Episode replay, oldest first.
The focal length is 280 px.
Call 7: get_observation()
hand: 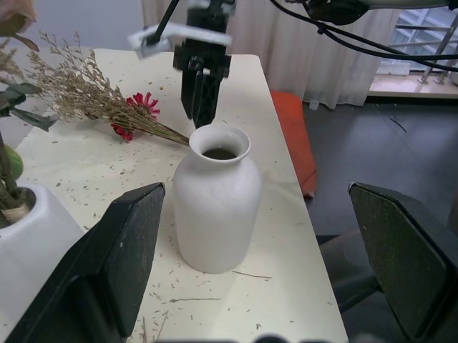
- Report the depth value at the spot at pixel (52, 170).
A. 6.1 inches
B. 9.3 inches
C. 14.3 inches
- C.
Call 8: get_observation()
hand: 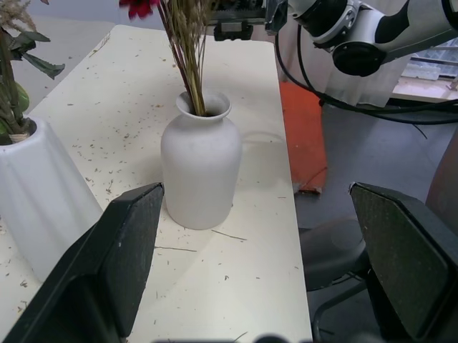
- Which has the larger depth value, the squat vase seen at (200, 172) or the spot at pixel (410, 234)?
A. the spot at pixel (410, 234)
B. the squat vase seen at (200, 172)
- B.
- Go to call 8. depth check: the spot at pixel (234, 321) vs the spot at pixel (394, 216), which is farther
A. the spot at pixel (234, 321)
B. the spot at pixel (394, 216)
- A.
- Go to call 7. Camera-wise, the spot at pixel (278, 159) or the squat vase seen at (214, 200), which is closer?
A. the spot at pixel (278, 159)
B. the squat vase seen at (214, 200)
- B.
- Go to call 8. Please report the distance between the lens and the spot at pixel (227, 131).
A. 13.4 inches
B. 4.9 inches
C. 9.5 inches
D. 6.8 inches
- C.
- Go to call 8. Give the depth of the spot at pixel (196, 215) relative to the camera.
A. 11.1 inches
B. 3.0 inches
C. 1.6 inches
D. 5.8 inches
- A.
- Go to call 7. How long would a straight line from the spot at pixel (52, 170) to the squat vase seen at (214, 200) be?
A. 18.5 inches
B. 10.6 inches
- B.
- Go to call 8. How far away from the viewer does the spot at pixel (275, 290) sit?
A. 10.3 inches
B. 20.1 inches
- A.
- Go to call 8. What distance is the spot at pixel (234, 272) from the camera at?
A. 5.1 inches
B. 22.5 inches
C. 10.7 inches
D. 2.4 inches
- C.
